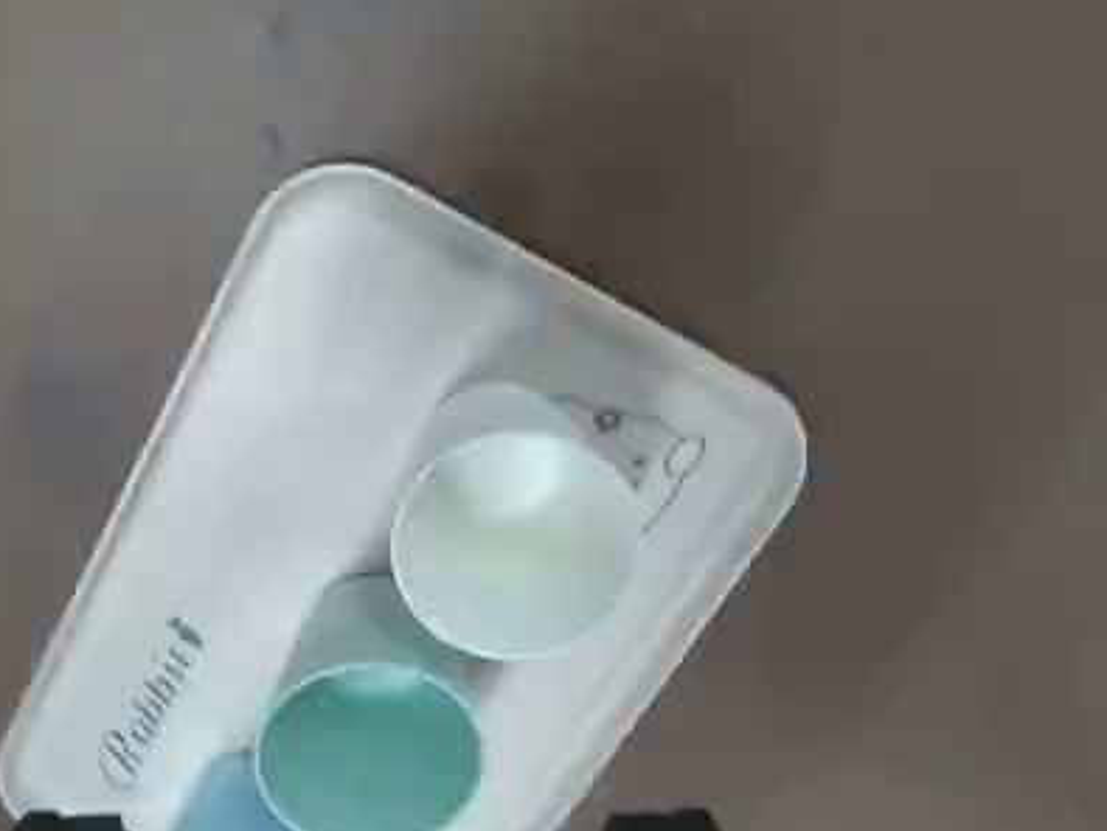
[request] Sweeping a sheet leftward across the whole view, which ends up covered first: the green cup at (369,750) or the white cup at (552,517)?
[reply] The white cup
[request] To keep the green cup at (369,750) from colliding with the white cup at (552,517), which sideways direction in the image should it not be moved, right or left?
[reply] Right
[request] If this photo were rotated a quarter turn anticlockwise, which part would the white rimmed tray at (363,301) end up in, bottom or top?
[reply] Bottom
